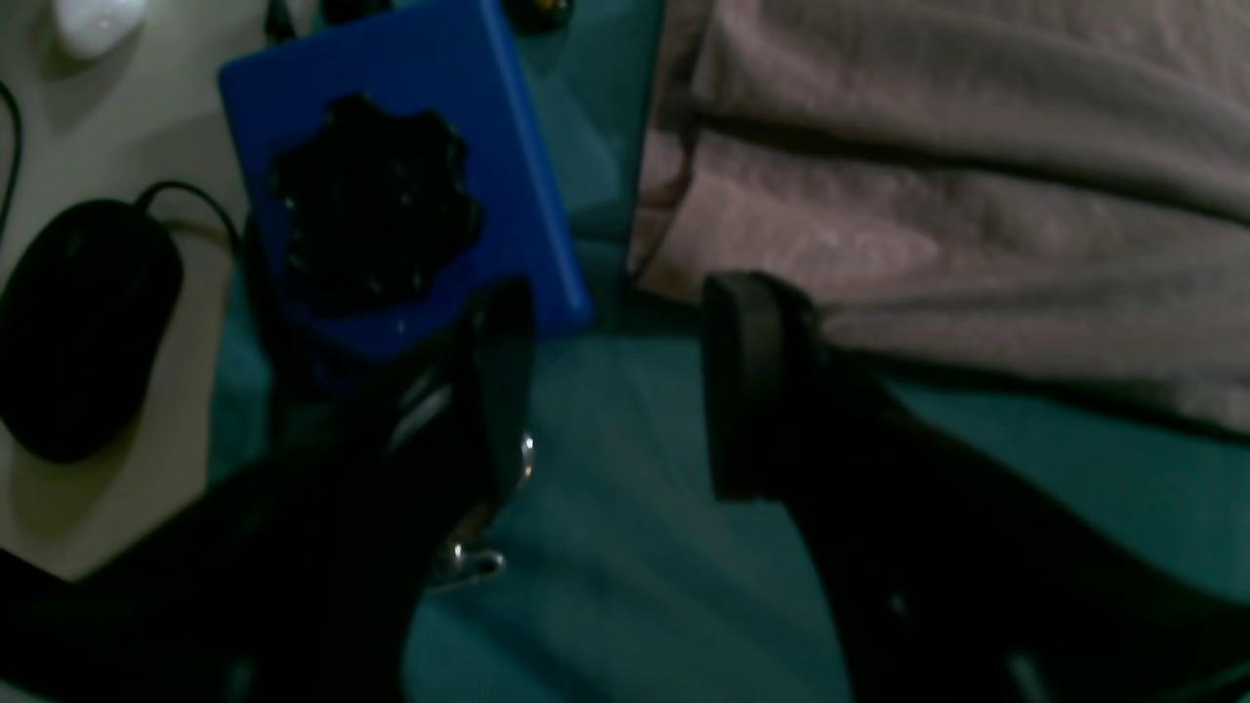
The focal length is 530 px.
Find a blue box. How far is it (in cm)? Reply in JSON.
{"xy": [391, 175], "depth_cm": 16.0}
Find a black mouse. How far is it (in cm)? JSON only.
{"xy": [83, 313], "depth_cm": 20.5}
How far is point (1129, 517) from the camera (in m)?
0.181
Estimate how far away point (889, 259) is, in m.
0.197
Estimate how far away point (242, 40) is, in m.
0.232
